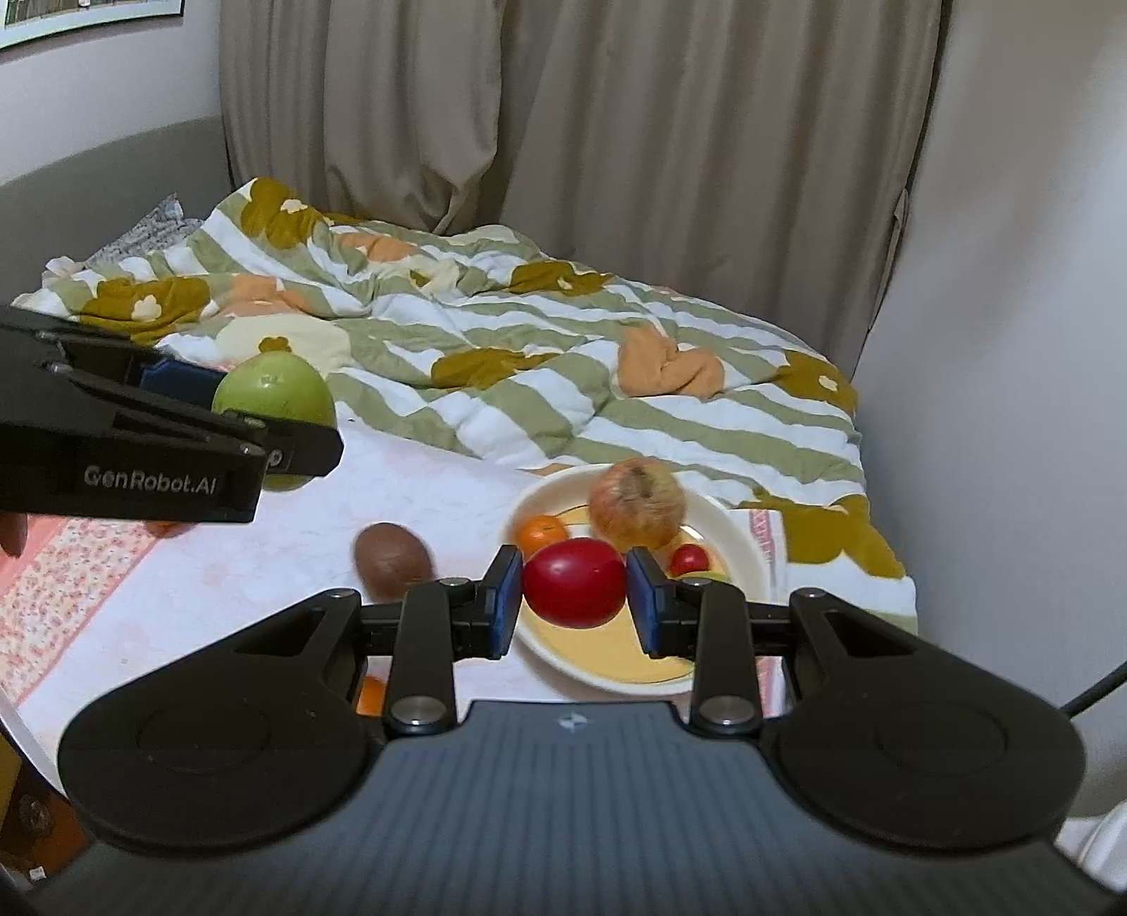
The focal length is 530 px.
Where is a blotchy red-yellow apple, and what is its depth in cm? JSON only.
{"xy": [638, 501], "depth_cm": 35.9}
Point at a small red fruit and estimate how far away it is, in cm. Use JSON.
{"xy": [689, 559], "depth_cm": 36.7}
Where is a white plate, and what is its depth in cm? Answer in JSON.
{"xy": [740, 543], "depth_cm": 38.7}
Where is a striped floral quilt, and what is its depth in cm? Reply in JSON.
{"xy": [494, 353], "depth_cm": 90.6}
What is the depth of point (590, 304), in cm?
117.1
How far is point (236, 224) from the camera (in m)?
1.04
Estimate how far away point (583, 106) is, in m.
1.21
